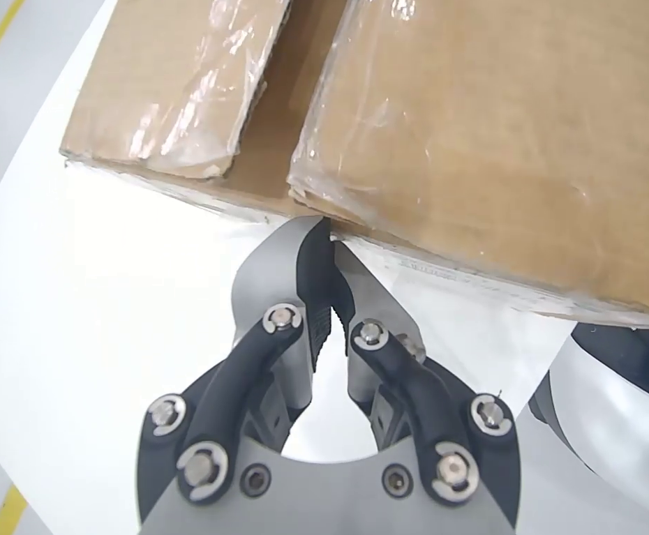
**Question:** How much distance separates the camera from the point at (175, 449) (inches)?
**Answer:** approximately 2.7 inches

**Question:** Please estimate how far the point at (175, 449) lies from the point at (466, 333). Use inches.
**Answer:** approximately 8.8 inches

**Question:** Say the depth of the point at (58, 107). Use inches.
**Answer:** approximately 14.8 inches

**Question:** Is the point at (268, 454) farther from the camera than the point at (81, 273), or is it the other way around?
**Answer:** the point at (81, 273)

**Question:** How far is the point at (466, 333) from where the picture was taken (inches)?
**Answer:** approximately 9.7 inches

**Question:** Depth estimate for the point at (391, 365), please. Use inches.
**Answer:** approximately 3.2 inches

